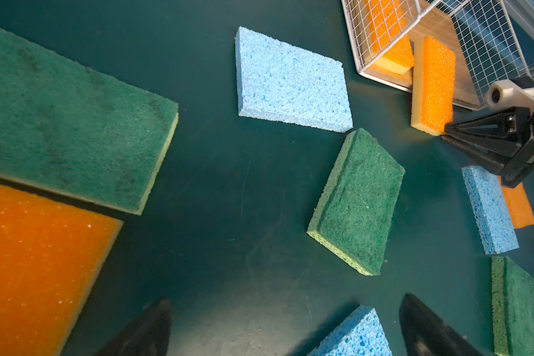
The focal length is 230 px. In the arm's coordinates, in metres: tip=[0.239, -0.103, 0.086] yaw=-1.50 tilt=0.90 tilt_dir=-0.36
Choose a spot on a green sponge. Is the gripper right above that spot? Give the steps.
Green sponge: pixel (354, 211)
Spot straight below the gripper: (235, 275)
Error right in the image ≈ 0.094 m
Error up in the image ≈ 0.043 m
Image right, in the arm's axes = (cos(yaw), sin(yaw)) = (cos(-1.50), sin(-1.50)) = (0.071, -0.997)
Image up, in the arm's axes = (-sin(yaw), cos(yaw)) = (0.997, 0.071)
Move = error right × image right + error up × image up = 0.094 × (0.071, -0.997) + 0.043 × (0.997, 0.071) = (0.050, -0.091) m
Target = tip + move = (0.239, -0.103) + (0.050, -0.091) = (0.289, -0.194) m
Distance to move = √(0.050² + (-0.091)²) = 0.104 m
Lined up (within 0.02 m)? 0.104 ≥ 0.02, so no
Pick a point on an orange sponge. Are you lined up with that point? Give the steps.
Orange sponge: pixel (36, 244)
Spot straight below the gripper: (235, 275)
Error right in the image ≈ -0.101 m
Error up in the image ≈ 0.019 m
Image right, in the arm's axes = (cos(yaw), sin(yaw)) = (cos(-1.50), sin(-1.50)) = (0.071, -0.997)
Image up, in the arm's axes = (-sin(yaw), cos(yaw)) = (0.997, 0.071)
Move = error right × image right + error up × image up = -0.101 × (0.071, -0.997) + 0.019 × (0.997, 0.071) = (0.012, 0.102) m
Target = tip + move = (0.239, -0.103) + (0.012, 0.102) = (0.251, -0.001) m
Distance to move = √(0.012² + 0.102²) = 0.103 m
Lined up (within 0.02 m)? 0.103 ≥ 0.02, so no
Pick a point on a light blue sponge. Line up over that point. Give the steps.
Light blue sponge: pixel (492, 219)
Spot straight below the gripper: (235, 275)
Error right in the image ≈ 0.352 m
Error up in the image ≈ 0.049 m
Image right, in the arm's axes = (cos(yaw), sin(yaw)) = (cos(-1.50), sin(-1.50)) = (0.071, -0.997)
Image up, in the arm's axes = (-sin(yaw), cos(yaw)) = (0.997, 0.071)
Move = error right × image right + error up × image up = 0.352 × (0.071, -0.997) + 0.049 × (0.997, 0.071) = (0.074, -0.347) m
Target = tip + move = (0.239, -0.103) + (0.074, -0.347) = (0.313, -0.450) m
Distance to move = √(0.074² + (-0.347)²) = 0.355 m
Lined up to begin with (within 0.02 m)? 0.355 ≥ 0.02, so no
